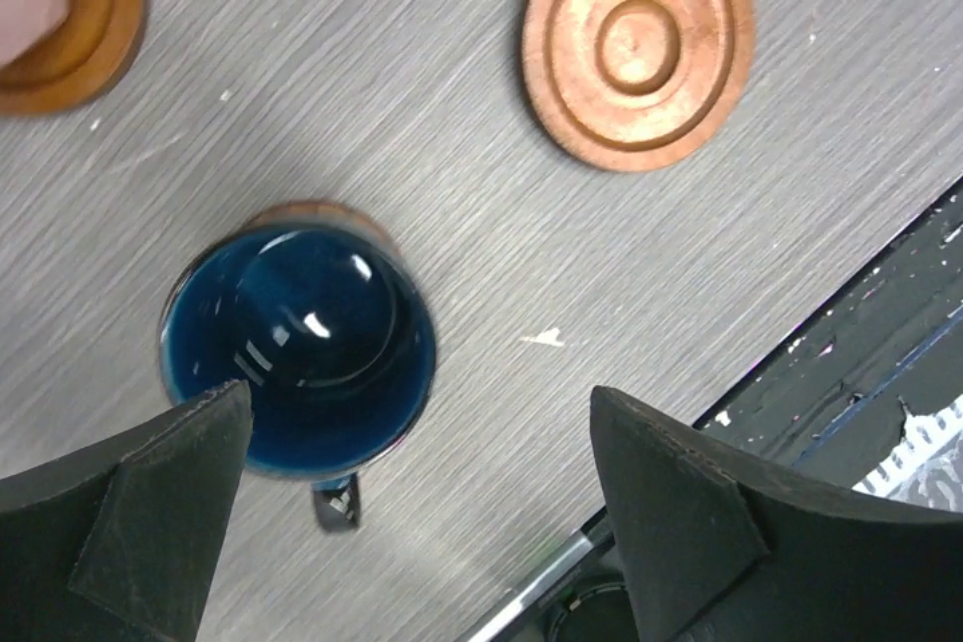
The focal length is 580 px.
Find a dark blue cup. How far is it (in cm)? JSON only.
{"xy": [296, 310], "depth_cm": 26.9}
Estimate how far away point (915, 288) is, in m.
0.32
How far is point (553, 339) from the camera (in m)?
0.30
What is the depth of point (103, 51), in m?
0.23
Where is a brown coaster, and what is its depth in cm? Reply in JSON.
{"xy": [634, 63], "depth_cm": 26.1}
